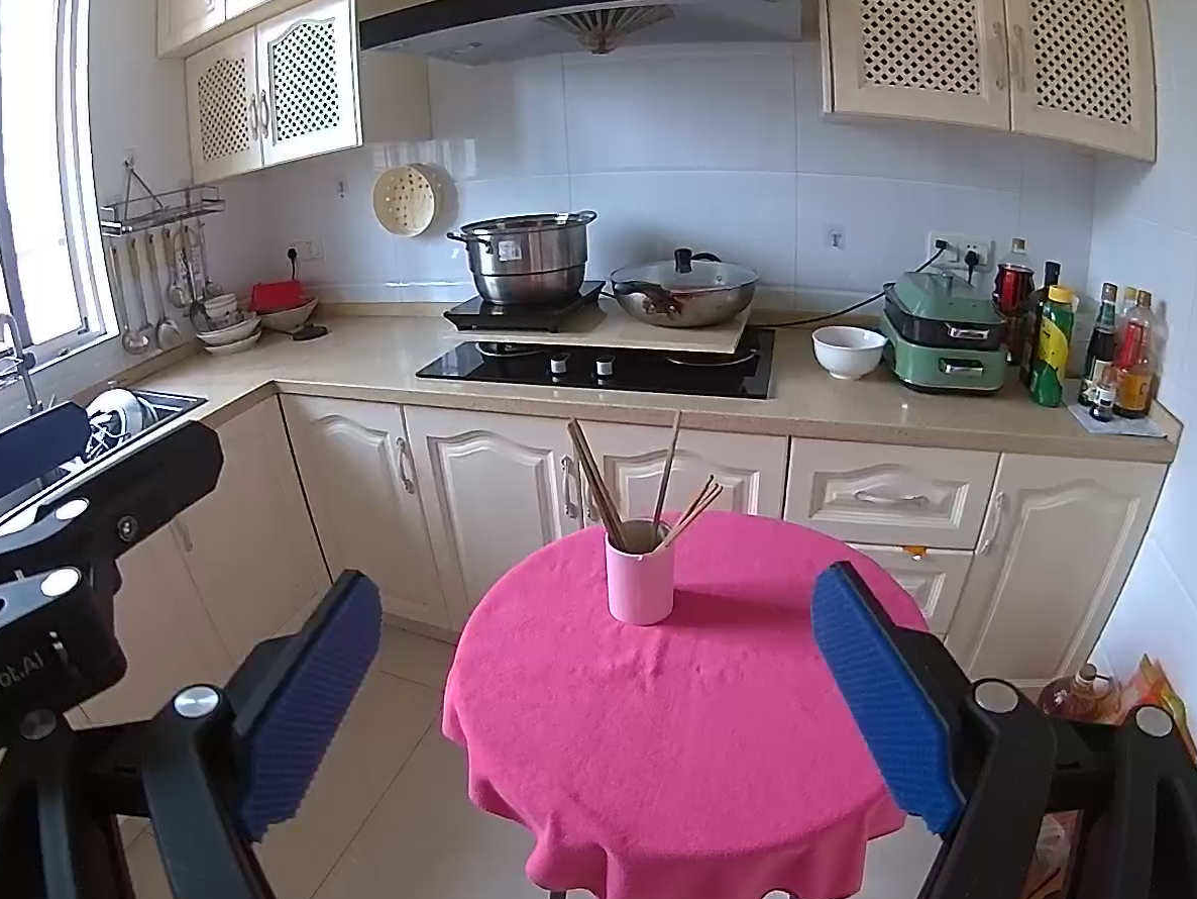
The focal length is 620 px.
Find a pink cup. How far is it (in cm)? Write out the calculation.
Pixel: (640, 577)
Endpoints: (638, 522), (642, 625)
Size in the image = √((642 - 638)² + (625 - 522)²) = 103 px
True size ≈ 12.7 cm
Depth = focal length · true size / size in the image = 620 · 12.7 / 103 = 76.4 cm
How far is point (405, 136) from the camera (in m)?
1.554
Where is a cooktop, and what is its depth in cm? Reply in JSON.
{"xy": [741, 372], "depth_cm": 126.1}
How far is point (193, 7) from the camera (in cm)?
125.3
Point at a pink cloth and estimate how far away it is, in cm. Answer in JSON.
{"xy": [684, 769], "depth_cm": 51.9}
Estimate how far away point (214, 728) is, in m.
0.068
